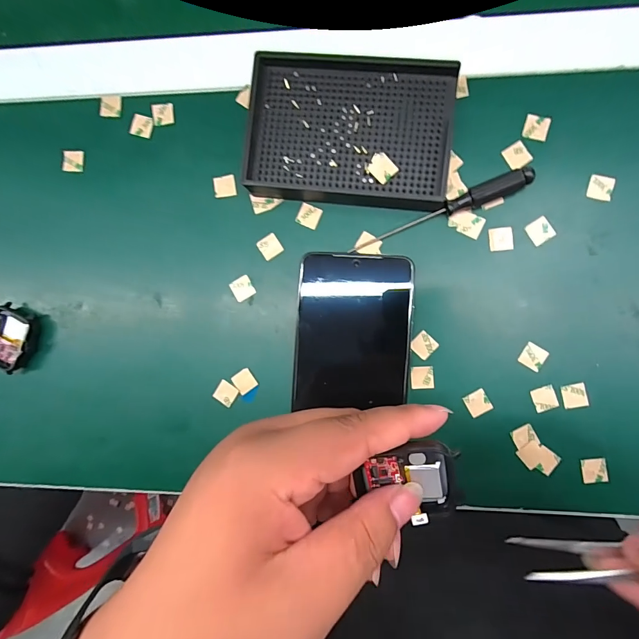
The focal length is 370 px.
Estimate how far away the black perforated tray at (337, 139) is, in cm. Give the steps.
Edges: (246, 131), (453, 131)
Real size across the view ≈ 14.2 cm
Apparent size = 453 - 246 = 207 px
Depth = focal length · real size / apparent size = 370 · 14.2 / 207 = 25.4 cm
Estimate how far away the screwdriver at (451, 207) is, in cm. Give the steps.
Edges: (354, 247), (535, 174)
Real size across the view ≈ 13.3 cm
Apparent size = √((535 - 354)² + (247 - 174)²) = 195 px
Depth = focal length · real size / apparent size = 370 · 13.3 / 195 = 25.2 cm
